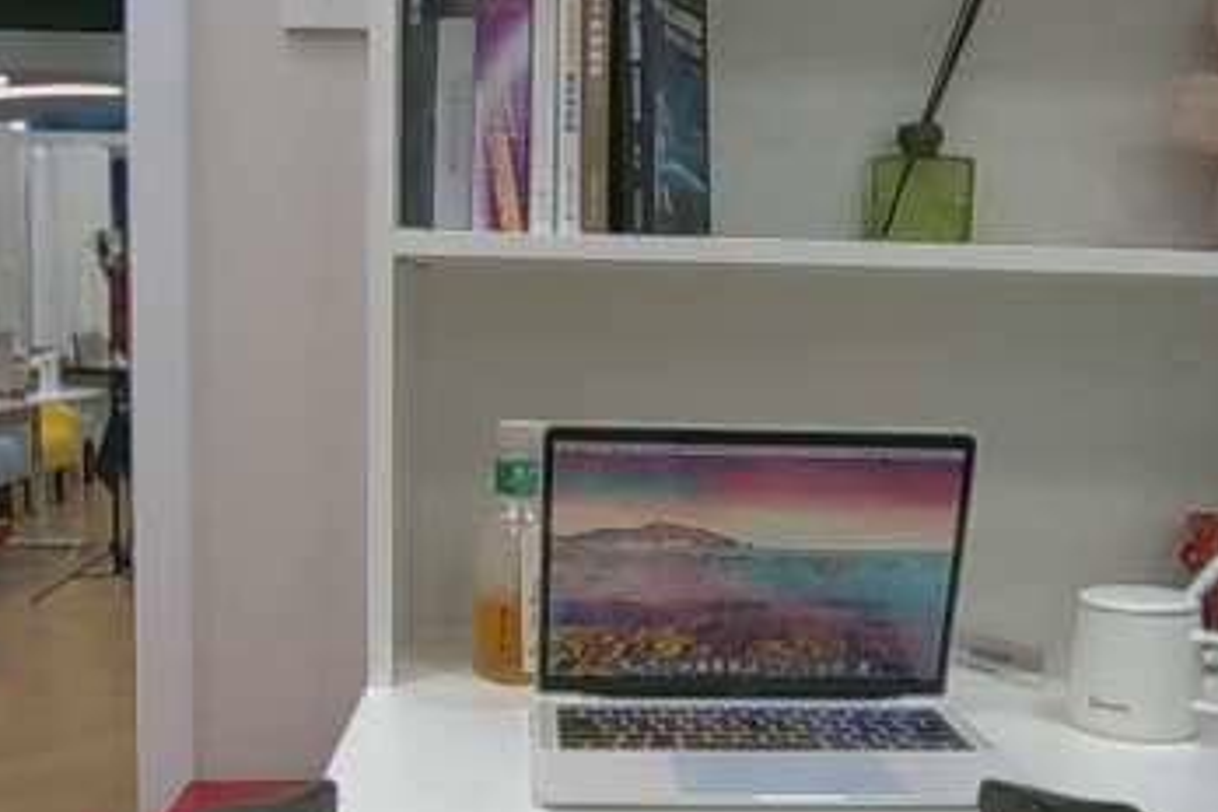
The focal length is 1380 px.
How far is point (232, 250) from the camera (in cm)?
123.9
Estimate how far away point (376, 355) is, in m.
1.007
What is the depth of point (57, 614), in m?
4.629
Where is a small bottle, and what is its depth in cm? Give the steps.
Location: (509, 509)
Edge pixels: (503, 680), (511, 421)
Size in pixels = sqrt((511 - 503)^2 + (680 - 421)^2) = 259 px
Real size ≈ 20.2 cm
Depth = focal length * real size / size in pixels = 1380 * 20.2 / 259 = 107.6 cm
